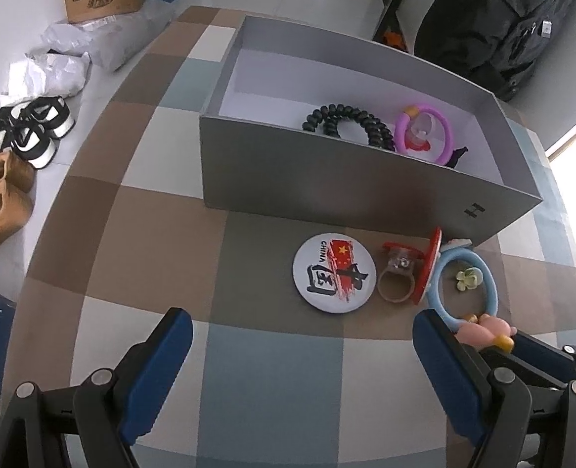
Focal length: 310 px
pixel (x=296, y=174) observed depth = 12.7 centimetres
greater camera distance (pixel (x=250, y=372), pixel (x=168, y=78)) = Pixel (x=168, y=78)
pixel (x=296, y=174) to pixel (x=238, y=415) dist = 10.8 centimetres
nearer to lens (pixel (x=482, y=400) / pixel (x=238, y=415)) = Pixel (x=482, y=400)
viewer distance to pixel (x=277, y=410) = 11.9 centimetres
